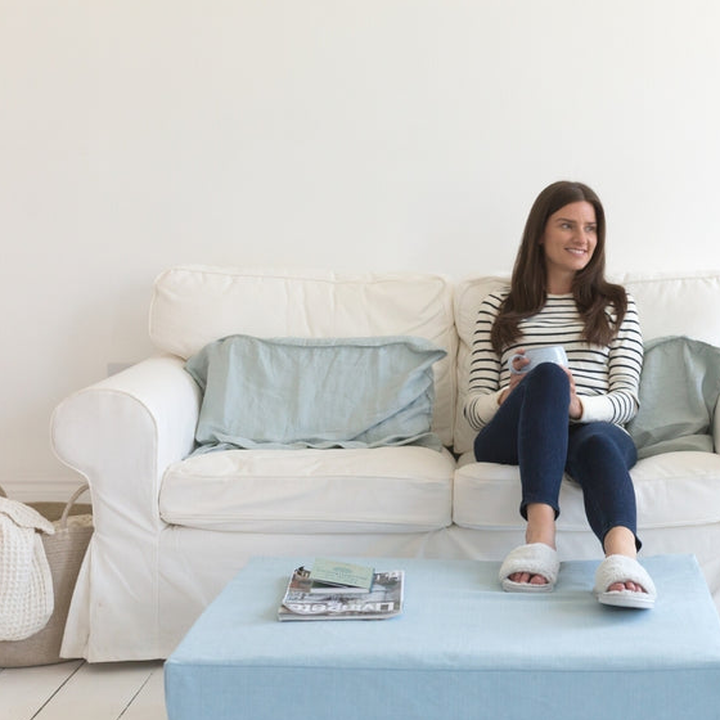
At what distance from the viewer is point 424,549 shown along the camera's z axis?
255 cm

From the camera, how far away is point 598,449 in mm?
2383

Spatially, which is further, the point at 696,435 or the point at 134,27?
the point at 134,27

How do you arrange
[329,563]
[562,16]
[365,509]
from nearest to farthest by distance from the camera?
1. [329,563]
2. [365,509]
3. [562,16]

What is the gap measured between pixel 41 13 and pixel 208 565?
5.81 feet

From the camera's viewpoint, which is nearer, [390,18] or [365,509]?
[365,509]

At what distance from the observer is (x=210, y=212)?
11.1 ft

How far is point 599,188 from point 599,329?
0.66 meters

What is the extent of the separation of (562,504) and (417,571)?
45 cm

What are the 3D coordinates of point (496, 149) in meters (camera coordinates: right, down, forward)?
(0.39, -0.60, 3.31)

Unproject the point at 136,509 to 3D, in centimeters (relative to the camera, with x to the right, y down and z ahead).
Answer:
(-49, 33, 253)

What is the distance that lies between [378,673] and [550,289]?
1.41 meters

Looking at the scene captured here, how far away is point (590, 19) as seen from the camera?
3244mm

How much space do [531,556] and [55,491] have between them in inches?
74.3

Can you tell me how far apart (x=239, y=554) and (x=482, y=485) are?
1.83 feet

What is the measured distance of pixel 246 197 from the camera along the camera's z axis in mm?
3381

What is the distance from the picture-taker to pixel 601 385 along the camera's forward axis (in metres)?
2.78

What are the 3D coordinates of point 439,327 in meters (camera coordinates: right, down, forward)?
(0.21, -0.09, 3.11)

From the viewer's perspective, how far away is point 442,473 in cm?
259

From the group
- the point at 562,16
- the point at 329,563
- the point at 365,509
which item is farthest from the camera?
the point at 562,16

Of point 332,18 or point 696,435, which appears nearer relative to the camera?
point 696,435

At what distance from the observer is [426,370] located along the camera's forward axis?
301cm

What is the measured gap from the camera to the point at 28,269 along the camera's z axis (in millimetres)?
3450
